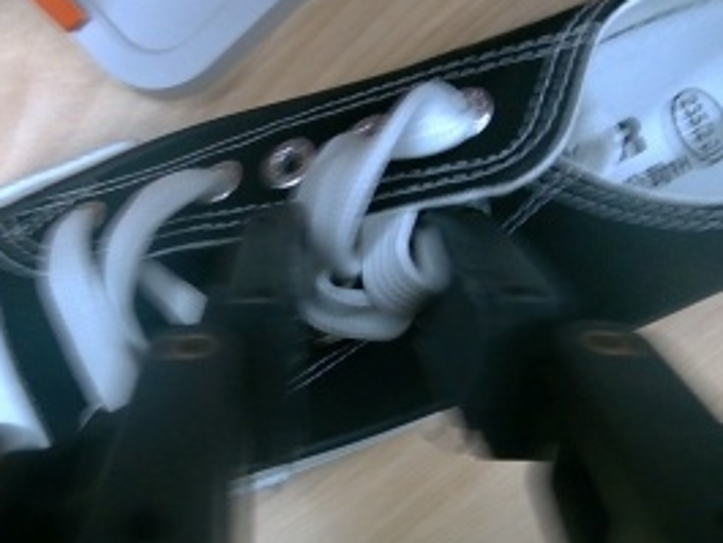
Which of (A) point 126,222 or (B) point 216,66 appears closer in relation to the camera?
(A) point 126,222

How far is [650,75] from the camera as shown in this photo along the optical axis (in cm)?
14.4

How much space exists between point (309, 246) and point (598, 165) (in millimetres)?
76

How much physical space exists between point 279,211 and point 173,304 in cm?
3.6

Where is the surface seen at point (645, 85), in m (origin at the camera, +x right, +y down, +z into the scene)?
(0.068, -0.044, 0.145)

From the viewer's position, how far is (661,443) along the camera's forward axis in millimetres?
62

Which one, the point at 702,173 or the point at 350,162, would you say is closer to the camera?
the point at 350,162

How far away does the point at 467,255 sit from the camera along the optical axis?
9.7 cm

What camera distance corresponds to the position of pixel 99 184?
0.140m

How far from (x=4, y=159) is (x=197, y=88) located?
0.060 m

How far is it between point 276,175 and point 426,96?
0.038m

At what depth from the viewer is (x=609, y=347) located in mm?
78

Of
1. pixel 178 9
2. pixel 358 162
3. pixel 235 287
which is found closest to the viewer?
pixel 235 287

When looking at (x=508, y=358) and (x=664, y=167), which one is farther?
(x=664, y=167)

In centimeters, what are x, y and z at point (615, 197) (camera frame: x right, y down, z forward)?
(5.5, -1.6, 13.1)

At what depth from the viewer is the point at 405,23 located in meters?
0.162

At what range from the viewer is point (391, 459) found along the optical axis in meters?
0.170

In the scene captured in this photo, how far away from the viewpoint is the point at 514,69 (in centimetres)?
12.4

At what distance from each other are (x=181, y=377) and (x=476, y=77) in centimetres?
9.0

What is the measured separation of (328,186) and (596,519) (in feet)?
0.238

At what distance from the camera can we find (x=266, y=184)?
5.22 inches

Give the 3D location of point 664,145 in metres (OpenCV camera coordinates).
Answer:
(0.074, -0.031, 0.149)

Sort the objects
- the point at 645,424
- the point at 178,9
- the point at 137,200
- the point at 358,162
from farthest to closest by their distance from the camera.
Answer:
1. the point at 178,9
2. the point at 137,200
3. the point at 358,162
4. the point at 645,424
